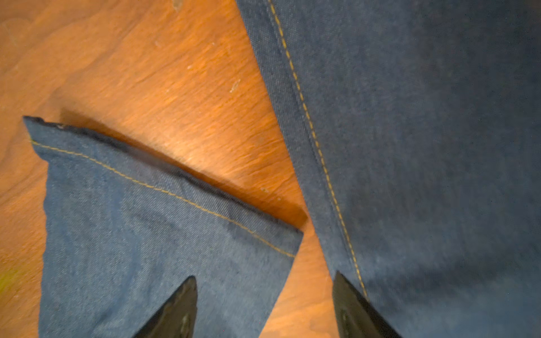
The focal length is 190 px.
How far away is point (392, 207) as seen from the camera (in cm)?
10.2

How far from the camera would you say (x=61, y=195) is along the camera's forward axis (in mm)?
123

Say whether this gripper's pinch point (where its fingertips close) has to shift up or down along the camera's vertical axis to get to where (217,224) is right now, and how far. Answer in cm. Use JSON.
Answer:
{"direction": "up", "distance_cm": 2.3}

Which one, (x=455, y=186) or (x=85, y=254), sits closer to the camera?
(x=455, y=186)

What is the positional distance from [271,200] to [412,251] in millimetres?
84

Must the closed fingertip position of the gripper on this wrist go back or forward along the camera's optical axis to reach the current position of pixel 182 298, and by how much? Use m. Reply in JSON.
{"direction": "back", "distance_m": 0.017}

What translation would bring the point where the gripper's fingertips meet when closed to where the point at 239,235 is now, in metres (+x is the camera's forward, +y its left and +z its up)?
(0.025, 0.016, 0.016)

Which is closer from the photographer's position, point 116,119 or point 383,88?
point 383,88

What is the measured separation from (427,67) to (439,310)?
0.423 feet

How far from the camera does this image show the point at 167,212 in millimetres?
120

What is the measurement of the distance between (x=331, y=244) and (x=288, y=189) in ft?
0.129

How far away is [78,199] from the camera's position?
0.123 m

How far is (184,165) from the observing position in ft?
0.370

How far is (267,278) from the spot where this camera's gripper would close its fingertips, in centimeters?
3.2

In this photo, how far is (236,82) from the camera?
9.6 centimetres

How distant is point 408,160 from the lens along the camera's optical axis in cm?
9.5

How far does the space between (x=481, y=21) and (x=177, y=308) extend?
0.163m

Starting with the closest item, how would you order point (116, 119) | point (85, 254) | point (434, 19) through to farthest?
1. point (434, 19)
2. point (116, 119)
3. point (85, 254)

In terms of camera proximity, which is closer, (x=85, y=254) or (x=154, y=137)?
(x=154, y=137)

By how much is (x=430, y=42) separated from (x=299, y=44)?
5.6cm

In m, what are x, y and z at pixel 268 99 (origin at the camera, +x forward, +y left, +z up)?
(0.097, -0.001, 0.036)

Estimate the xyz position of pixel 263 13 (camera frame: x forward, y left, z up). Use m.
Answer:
(0.085, 0.001, 0.069)

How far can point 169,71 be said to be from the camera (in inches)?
3.87

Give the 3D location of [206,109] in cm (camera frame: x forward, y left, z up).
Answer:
(10.2, 3.2, 3.3)

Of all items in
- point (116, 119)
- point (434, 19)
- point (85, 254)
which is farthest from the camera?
point (85, 254)

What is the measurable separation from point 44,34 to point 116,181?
0.079 metres

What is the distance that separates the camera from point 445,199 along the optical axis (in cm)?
9.8
